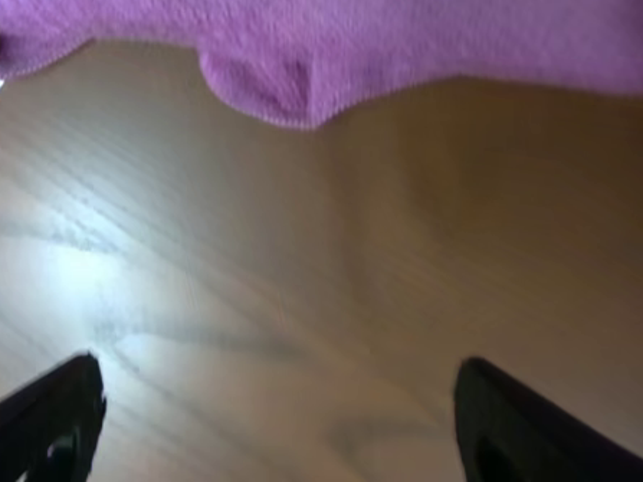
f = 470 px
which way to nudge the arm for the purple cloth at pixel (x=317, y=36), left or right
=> right
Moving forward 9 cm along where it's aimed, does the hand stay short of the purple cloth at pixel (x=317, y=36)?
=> yes
